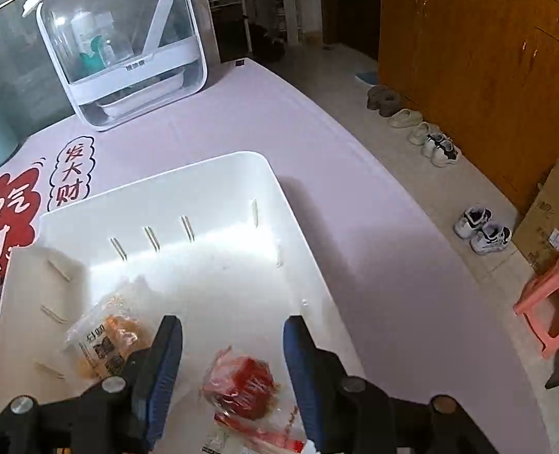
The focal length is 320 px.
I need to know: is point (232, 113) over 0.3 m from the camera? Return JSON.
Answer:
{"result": true}
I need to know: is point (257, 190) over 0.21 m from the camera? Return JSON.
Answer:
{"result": true}
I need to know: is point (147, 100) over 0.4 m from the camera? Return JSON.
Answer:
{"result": true}
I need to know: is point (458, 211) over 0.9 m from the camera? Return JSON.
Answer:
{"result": true}
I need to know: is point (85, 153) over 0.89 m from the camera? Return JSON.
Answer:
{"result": false}
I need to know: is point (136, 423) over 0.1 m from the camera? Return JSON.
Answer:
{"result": false}
